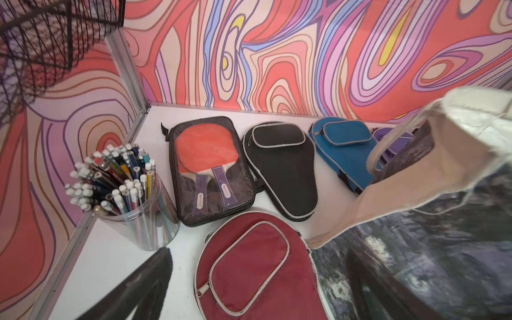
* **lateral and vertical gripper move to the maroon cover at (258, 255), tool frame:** Right: 0.003 m, down: 0.192 m.
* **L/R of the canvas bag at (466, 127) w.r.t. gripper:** Right.
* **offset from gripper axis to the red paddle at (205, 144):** Left: 0.133 m, down: 0.094 m.
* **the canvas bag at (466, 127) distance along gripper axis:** 0.099 m.
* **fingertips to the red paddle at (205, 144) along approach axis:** 0.366 m.
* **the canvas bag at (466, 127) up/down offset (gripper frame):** Up: 0.036 m.
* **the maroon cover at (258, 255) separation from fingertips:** 0.238 m.
